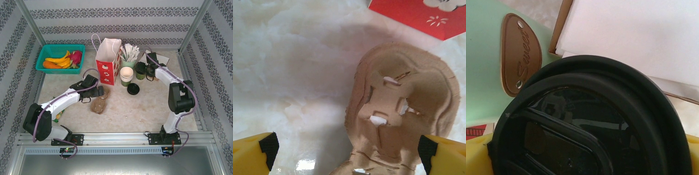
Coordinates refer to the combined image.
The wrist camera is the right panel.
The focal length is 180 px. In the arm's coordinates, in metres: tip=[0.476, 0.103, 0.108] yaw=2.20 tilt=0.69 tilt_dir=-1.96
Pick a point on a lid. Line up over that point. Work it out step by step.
Lid: pixel (590, 117)
Where the gripper would land: (586, 141)
Gap right in the image ≈ 0.012 m
Gap up in the image ≈ 0.015 m
Image right, in the arm's axes = (cos(yaw), sin(yaw)) = (cos(2.20), sin(2.20)) = (-0.589, 0.808)
Image up, in the arm's axes = (-sin(yaw), cos(yaw)) = (-0.808, -0.589)
Move = gap right × image right + gap up × image up = 0.012 × (-0.589, 0.808) + 0.015 × (-0.808, -0.589) = (-0.019, 0.001) m
Target = tip + move = (0.476, 0.103) + (-0.019, 0.001) = (0.457, 0.104) m
Distance to move = √((-0.019)² + 0.001²) = 0.019 m
Lined up before moving (within 0.02 m)? 0.019 < 0.02, so yes
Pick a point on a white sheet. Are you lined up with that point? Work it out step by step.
White sheet: pixel (659, 21)
Where the gripper would land: (586, 141)
Gap right in the image ≈ 0.038 m
Gap up in the image ≈ 0.078 m
Image right, in the arm's axes = (cos(yaw), sin(yaw)) = (cos(2.20), sin(2.20)) = (-0.589, 0.808)
Image up, in the arm's axes = (-sin(yaw), cos(yaw)) = (-0.808, -0.589)
Move = gap right × image right + gap up × image up = 0.038 × (-0.589, 0.808) + 0.078 × (-0.808, -0.589) = (-0.085, -0.015) m
Target = tip + move = (0.476, 0.103) + (-0.085, -0.015) = (0.391, 0.088) m
Distance to move = √((-0.085)² + (-0.015)²) = 0.086 m
Lined up (within 0.02 m)? 0.086 ≥ 0.02, so no
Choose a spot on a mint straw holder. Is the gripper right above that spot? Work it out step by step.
Mint straw holder: pixel (470, 53)
Where the gripper would land: (586, 141)
Gap right in the image ≈ -0.050 m
Gap up in the image ≈ 0.045 m
Image right, in the arm's axes = (cos(yaw), sin(yaw)) = (cos(2.20), sin(2.20)) = (-0.589, 0.808)
Image up, in the arm's axes = (-sin(yaw), cos(yaw)) = (-0.808, -0.589)
Move = gap right × image right + gap up × image up = -0.050 × (-0.589, 0.808) + 0.045 × (-0.808, -0.589) = (-0.007, -0.067) m
Target = tip + move = (0.476, 0.103) + (-0.007, -0.067) = (0.469, 0.036) m
Distance to move = √((-0.007)² + (-0.067)²) = 0.067 m
Lined up (within 0.02 m)? 0.067 ≥ 0.02, so no
